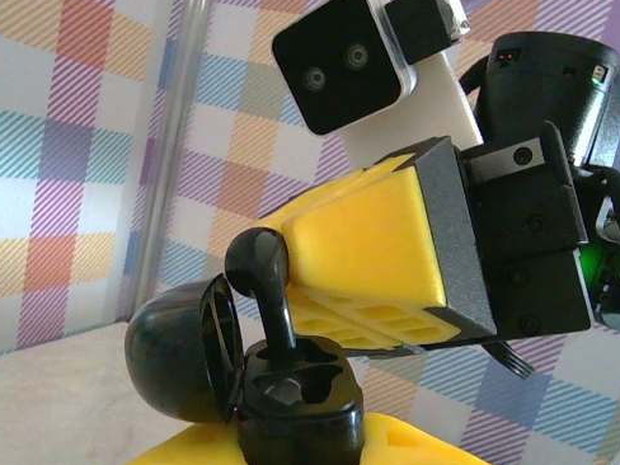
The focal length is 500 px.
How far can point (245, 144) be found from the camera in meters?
0.90

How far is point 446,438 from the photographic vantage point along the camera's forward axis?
779mm

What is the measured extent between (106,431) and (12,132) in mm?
412

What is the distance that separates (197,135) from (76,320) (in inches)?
15.68

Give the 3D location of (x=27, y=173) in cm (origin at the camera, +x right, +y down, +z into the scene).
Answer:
(-40.0, -8.3, 69.9)

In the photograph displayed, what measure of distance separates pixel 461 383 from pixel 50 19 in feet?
2.59

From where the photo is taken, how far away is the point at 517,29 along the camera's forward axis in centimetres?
71.9

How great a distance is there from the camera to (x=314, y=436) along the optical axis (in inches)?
2.80

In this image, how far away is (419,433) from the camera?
0.08m

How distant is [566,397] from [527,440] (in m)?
0.09

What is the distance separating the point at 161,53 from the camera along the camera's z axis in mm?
888

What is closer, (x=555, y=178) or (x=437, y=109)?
(x=555, y=178)

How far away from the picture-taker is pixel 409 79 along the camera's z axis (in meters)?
0.18

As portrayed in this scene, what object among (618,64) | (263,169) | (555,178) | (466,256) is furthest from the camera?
(263,169)

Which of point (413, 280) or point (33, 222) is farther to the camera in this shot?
point (33, 222)

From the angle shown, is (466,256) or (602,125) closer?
(466,256)

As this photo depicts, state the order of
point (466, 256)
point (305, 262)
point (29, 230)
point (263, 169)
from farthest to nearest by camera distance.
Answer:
point (263, 169), point (29, 230), point (466, 256), point (305, 262)

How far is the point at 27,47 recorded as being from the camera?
0.65 m

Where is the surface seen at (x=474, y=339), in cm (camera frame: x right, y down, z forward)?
(5.1, 3.3, 15.2)

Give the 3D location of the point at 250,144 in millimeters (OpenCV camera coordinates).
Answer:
(-105, -156, 896)

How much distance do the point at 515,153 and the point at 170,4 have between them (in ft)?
2.80

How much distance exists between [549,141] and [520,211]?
2.4 centimetres

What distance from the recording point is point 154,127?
920 millimetres
